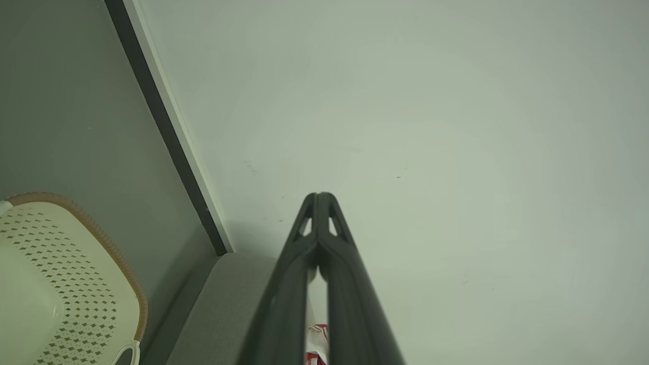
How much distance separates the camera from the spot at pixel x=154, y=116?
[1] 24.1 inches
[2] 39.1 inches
1
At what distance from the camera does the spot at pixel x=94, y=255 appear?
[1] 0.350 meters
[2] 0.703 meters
1
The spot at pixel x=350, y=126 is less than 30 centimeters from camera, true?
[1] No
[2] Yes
1
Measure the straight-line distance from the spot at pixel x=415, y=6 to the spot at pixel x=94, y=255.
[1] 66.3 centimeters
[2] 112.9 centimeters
1
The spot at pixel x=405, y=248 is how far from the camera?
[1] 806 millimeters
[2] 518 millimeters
1
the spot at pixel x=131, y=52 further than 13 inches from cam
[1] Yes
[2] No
1
